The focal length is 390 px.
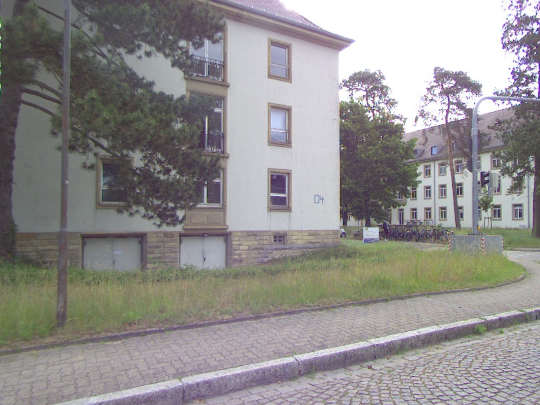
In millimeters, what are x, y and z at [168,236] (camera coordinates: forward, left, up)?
(18514, 4724, -1520)

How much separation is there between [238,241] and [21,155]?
10032 mm

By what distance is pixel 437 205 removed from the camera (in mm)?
63597

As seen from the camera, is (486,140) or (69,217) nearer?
(69,217)

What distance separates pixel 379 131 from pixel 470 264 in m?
28.7

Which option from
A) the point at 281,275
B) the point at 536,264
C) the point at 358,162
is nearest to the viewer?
the point at 281,275

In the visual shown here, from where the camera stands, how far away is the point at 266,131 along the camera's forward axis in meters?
21.3

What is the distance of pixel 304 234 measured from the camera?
72.8ft

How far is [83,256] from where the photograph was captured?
17134 millimetres

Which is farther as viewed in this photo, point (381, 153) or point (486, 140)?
point (486, 140)

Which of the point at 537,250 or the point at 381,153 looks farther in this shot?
the point at 381,153

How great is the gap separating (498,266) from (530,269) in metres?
1.70

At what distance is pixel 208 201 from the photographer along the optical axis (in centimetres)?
1971

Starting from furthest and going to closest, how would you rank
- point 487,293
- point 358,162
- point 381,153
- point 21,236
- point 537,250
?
point 381,153 > point 358,162 > point 537,250 > point 21,236 > point 487,293

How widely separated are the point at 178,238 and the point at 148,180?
27.7 ft

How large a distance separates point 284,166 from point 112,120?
13.6m

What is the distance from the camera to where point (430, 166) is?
2561 inches

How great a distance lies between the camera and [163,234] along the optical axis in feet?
60.4

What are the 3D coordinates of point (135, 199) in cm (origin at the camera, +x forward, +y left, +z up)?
(1025, 347, 7)

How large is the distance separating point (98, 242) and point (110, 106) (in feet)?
34.8

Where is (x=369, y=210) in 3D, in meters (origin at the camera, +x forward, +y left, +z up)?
(36.75, -9.42, -0.75)

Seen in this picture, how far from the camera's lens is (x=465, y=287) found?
27.1 ft

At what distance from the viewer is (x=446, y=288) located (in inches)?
313
